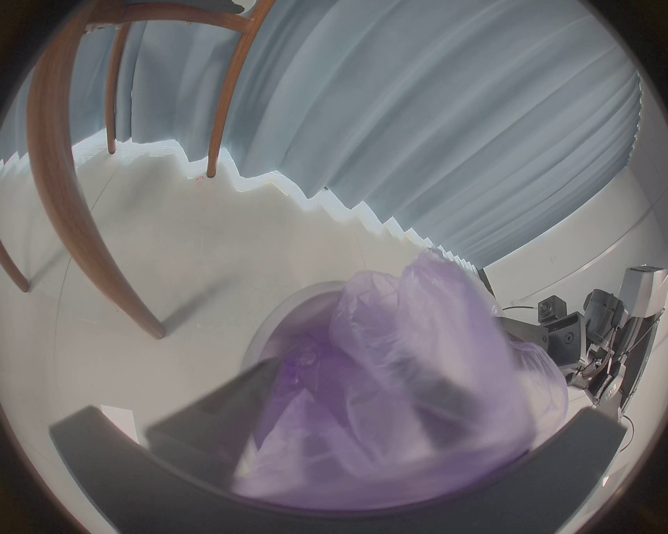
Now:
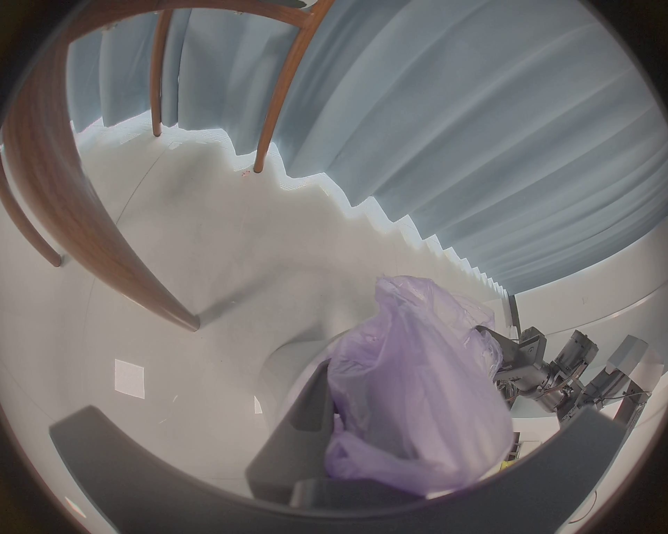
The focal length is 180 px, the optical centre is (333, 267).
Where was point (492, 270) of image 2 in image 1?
[457, 247]
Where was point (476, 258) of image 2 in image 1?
[438, 236]
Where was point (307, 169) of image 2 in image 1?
[260, 168]
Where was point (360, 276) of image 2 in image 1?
[325, 265]
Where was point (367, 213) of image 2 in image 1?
[324, 204]
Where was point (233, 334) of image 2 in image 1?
[202, 337]
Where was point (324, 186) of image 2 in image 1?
[278, 183]
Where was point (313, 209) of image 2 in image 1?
[269, 206]
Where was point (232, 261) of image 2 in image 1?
[193, 263]
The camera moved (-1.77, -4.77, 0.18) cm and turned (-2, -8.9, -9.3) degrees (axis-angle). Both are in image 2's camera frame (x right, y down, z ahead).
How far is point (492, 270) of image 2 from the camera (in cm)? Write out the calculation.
Same point in image 1: (457, 247)
Lens distortion: too large to triangulate
Estimated depth ≈ 101.0 cm
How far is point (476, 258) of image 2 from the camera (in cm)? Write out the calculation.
Same point in image 1: (438, 236)
Lens distortion: too large to triangulate
Estimated depth ≈ 87.4 cm
